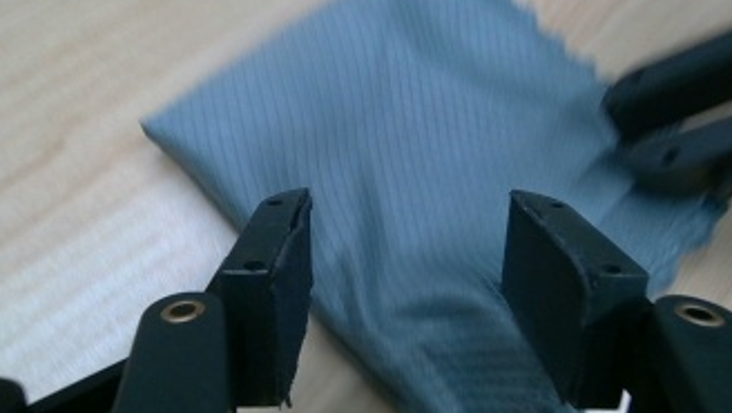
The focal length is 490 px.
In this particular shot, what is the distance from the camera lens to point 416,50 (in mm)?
156

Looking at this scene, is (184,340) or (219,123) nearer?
(184,340)

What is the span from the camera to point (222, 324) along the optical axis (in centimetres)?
6.4

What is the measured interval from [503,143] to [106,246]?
0.113m

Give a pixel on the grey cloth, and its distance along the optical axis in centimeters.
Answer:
[425,146], 13.5 centimeters

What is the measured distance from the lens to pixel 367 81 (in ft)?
0.484

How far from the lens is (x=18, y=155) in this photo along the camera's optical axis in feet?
0.449

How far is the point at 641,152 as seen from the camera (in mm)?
124

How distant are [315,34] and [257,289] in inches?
4.12

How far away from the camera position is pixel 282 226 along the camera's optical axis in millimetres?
84

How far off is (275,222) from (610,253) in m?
0.054

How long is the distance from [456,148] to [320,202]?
0.139 feet

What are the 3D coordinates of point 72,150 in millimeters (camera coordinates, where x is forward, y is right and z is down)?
(139, -85, -16)

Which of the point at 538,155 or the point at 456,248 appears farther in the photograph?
the point at 538,155

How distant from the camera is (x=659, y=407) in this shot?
0.063 metres

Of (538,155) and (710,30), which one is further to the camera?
(710,30)

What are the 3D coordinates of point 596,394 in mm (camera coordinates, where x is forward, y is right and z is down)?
(73, 35, 28)

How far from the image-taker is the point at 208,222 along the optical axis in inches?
5.19
